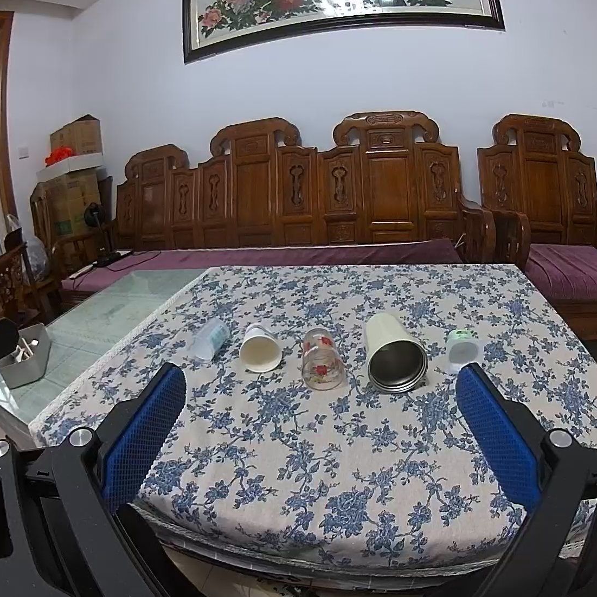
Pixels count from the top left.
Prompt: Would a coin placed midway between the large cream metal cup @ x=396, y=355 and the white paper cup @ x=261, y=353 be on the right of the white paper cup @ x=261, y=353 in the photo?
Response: yes

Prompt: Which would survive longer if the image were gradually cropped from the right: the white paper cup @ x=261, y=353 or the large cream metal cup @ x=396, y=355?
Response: the white paper cup

